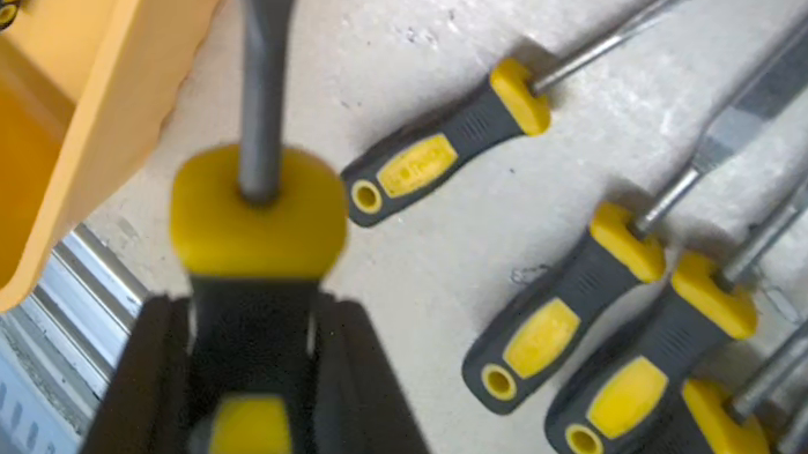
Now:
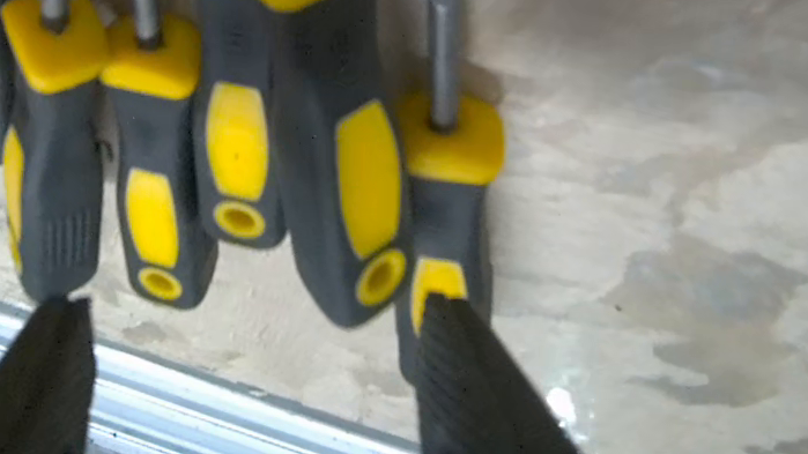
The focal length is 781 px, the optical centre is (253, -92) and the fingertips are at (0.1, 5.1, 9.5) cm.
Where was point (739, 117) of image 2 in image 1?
out of view
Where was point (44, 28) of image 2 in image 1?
[728, 415]
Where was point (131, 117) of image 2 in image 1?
out of view
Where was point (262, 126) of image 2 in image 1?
out of view
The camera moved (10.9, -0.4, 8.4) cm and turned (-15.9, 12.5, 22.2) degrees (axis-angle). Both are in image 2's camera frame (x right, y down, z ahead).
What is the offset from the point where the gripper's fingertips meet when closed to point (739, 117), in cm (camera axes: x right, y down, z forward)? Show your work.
In image 1: out of view, so can't triangulate
Estimated depth: about 10.5 cm
Right of the camera: about 6.5 cm
Down from the camera: about 2.6 cm
From the fingertips = (right, down, depth) - fingertips = (6.5, 2.6, 10.5) - (0.1, 5.1, 9.5) = (6.4, -2.5, 1.0) cm
Between the fingers? no
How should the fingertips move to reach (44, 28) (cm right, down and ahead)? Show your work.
In image 1: (728, 415)
Lens distortion: small
With the camera's turn undone = (728, 415) rotated by (15.9, -12.5, -22.2) degrees = (576, -22)
Disparity in x = 576 - 44 = 532 px
Pixels from centre = 576 - 253 = 323 px
Depth = (focal length * move right - pixels from centre * move ahead) / disparity = (781 * 10.9 - 323 * 8.4) / 532 = (8512.9 - 2713.2) / 532 = 5799.7 / 532 = 10.9 cm
Right of the camera = (x - centre x) * depth / focal length = (44 - 253) * 10.9 / 781 = -2.9 cm
Down from the camera = (y - centre y) * depth / focal length = (28 - (-92)) * 10.9 / 781 = 1.7 cm
From the fingertips = (right, down, depth) - fingertips = (-2.9, 1.7, 10.9) - (0.1, 5.1, 9.5) = (-3.0, -3.4, 1.4) cm
Between the fingers? no
